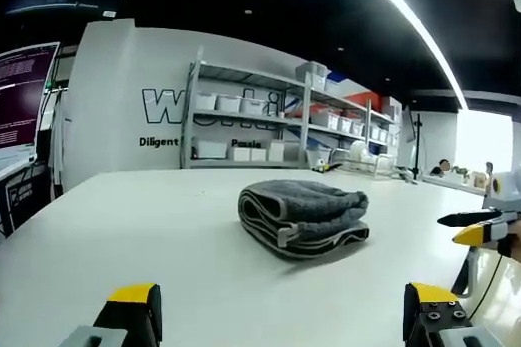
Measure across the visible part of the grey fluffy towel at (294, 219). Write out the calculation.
Physical size ≈ 18.7 cm
Endpoints: (240, 219), (358, 219)
Size in the image = 358 − 240 = 118 px
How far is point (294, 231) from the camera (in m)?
0.242
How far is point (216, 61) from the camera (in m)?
2.469
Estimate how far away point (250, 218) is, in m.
0.327
